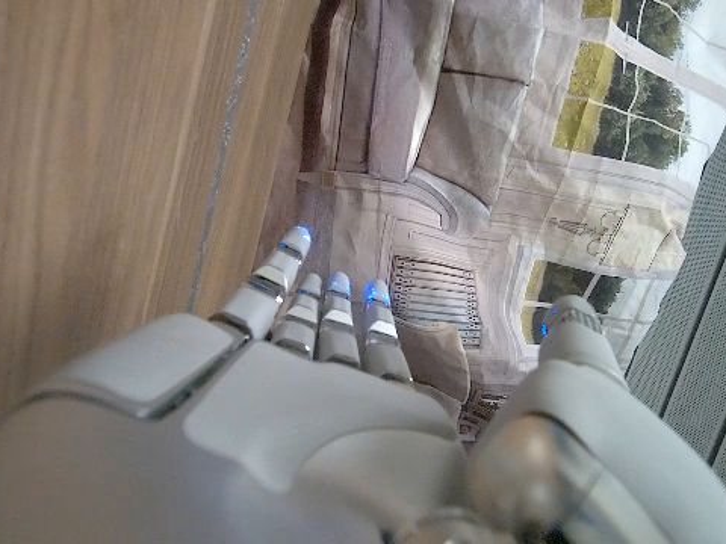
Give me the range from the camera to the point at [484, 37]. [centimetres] ~55.3 centimetres.
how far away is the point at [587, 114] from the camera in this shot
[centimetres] ~55.8 centimetres.
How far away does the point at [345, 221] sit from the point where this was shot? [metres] ~0.571 metres.
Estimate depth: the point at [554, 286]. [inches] ~26.6 inches.
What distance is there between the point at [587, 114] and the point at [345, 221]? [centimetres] ~43.6 centimetres.
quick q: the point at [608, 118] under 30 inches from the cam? Yes.
